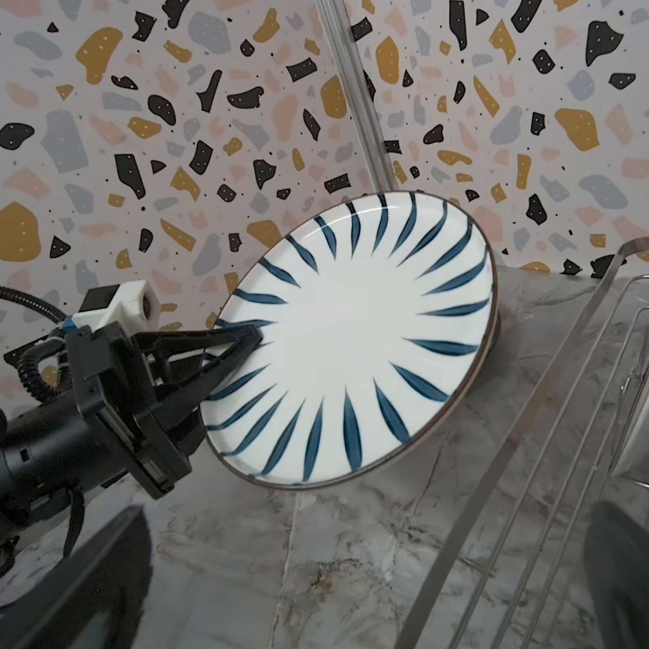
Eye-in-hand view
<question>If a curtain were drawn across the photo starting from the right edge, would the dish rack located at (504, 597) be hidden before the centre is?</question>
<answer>yes</answer>
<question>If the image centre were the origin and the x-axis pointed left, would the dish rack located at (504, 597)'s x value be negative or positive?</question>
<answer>negative</answer>
